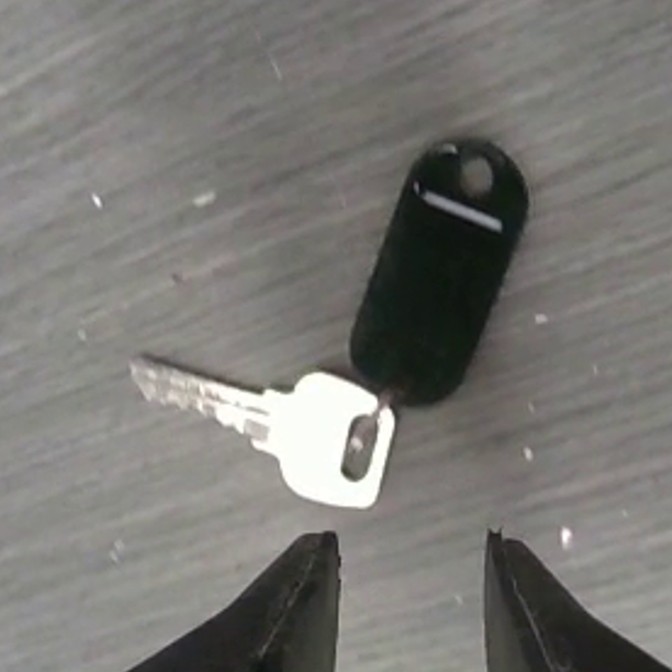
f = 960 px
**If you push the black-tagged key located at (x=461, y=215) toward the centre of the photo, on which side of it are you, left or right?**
Right.

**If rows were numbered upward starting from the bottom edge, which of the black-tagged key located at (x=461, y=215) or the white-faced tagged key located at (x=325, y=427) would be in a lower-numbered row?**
The white-faced tagged key.

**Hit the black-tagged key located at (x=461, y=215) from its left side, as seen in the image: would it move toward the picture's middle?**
No.

